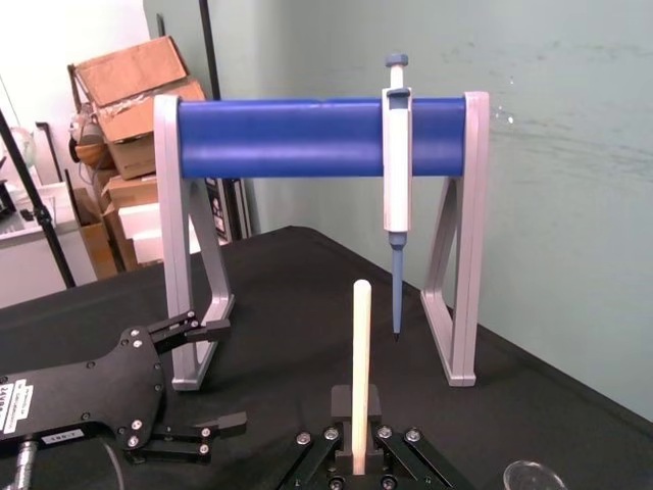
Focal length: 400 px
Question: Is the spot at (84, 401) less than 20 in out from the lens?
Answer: yes

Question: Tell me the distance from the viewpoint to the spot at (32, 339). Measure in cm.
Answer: About 49.3 cm.

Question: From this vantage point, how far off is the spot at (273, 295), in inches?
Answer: 22.5 in or so.

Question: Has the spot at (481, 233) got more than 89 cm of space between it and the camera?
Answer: no

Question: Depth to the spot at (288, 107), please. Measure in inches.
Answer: It's about 14.0 in away.

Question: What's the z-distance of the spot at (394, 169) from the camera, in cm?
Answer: Approximately 33.8 cm.

